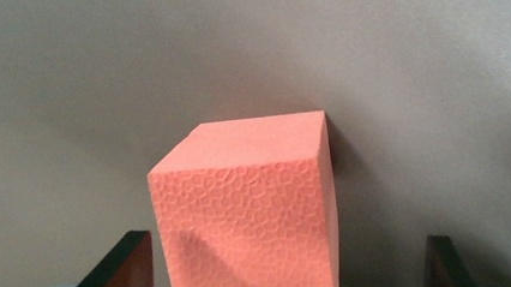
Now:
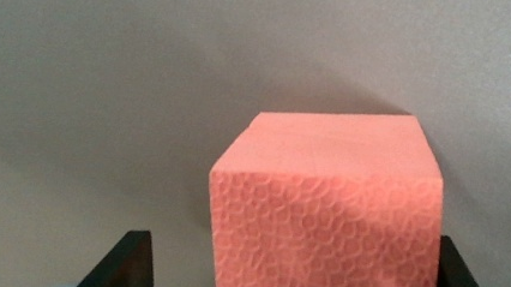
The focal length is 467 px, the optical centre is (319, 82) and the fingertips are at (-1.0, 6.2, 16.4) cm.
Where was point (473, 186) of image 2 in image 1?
[373, 163]
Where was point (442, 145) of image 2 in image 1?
[347, 133]
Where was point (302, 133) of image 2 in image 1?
[228, 132]
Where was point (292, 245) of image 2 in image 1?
[216, 221]
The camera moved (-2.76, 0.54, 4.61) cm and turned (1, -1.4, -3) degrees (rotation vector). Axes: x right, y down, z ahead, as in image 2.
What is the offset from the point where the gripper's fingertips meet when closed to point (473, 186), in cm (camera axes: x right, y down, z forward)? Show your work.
Match in image 1: (373, 163)
Lens distortion: small
With the camera's turn undone = (373, 163) rotated by (-1, 1.4, 3) degrees = (380, 175)
Shift in x = 380 - 473 = -93 px
Pixels from centre = 380 - 319 = 61 px
Depth = (focal length * move right - pixels from centre * move ahead) / shift = (467 * (-2.76) - 61 * 4.61) / (-93) = (-1288.92 - 281.21) / (-93) = -1570.13 / (-93) = 16.9 cm
Right of the camera = (x - centre x) * depth / focal length = (473 - 319) * 16.9 / 467 = 5.6 cm
Down from the camera = (y - centre y) * depth / focal length = (186 - 82) * 16.9 / 467 = 3.8 cm
Offset = (right, down, depth) - fingertips = (5.6, 3.8, 16.9) - (-1.0, 6.2, 16.4) = (6.6, -2.4, 0.5) cm
Between the fingers? no
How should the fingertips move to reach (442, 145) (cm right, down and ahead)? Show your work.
Match in image 1: (347, 133)
Lens distortion: small
With the camera's turn undone = (347, 133) rotated by (-1, 1.4, 3) degrees = (356, 143)
Shift in x = 356 - 442 = -86 px
Pixels from centre = 356 - 319 = 37 px
Depth = (focal length * move right - pixels from centre * move ahead) / shift = (467 * (-2.76) - 37 * 4.61) / (-86) = (-1288.92 - 170.57) / (-86) = -1459.49 / (-86) = 17.0 cm
Right of the camera = (x - centre x) * depth / focal length = (442 - 319) * 17.0 / 467 = 4.5 cm
Down from the camera = (y - centre y) * depth / focal length = (145 - 82) * 17.0 / 467 = 2.3 cm
Offset = (right, down, depth) - fingertips = (4.5, 2.3, 17.0) - (-1.0, 6.2, 16.4) = (5.5, -3.9, 0.6) cm
Between the fingers? no
